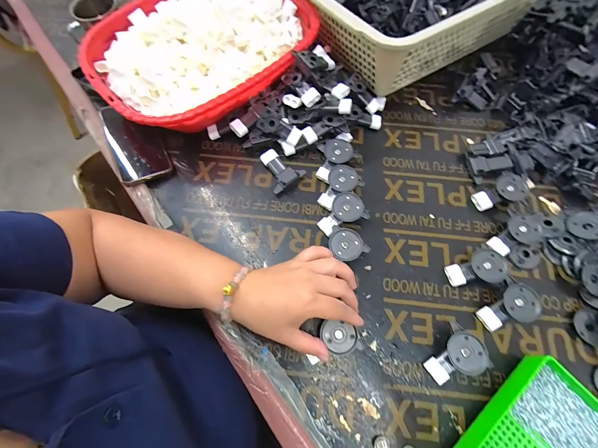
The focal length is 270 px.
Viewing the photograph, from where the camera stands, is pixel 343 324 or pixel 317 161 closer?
pixel 343 324

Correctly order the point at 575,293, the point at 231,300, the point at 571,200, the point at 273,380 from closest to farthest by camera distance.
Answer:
the point at 231,300 < the point at 273,380 < the point at 575,293 < the point at 571,200

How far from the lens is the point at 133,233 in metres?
0.339

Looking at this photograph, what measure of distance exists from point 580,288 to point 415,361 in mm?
247

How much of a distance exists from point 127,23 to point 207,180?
0.280m

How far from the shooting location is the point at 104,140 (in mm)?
452

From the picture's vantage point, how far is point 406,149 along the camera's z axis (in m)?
0.442

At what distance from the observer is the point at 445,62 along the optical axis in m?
0.456

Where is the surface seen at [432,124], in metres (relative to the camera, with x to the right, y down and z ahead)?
(0.229, -0.171, 0.463)

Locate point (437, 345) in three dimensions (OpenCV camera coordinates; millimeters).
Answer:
(172, 151, 335)

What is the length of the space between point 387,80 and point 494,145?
199mm

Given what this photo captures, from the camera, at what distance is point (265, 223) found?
0.397 m

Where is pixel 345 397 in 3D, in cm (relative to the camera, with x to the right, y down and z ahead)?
(5.5, 20.3, 31.6)

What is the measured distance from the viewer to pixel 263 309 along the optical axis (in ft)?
0.911

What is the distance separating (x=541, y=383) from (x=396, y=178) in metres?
0.300

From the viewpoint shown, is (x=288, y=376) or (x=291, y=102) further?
(x=291, y=102)

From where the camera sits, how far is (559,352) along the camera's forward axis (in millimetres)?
329

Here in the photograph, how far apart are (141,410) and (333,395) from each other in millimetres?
201

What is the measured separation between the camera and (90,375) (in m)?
0.197

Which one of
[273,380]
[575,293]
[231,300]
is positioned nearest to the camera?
[231,300]

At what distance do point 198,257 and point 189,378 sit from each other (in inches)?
5.55

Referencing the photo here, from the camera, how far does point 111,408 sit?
197mm

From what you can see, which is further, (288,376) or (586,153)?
(586,153)
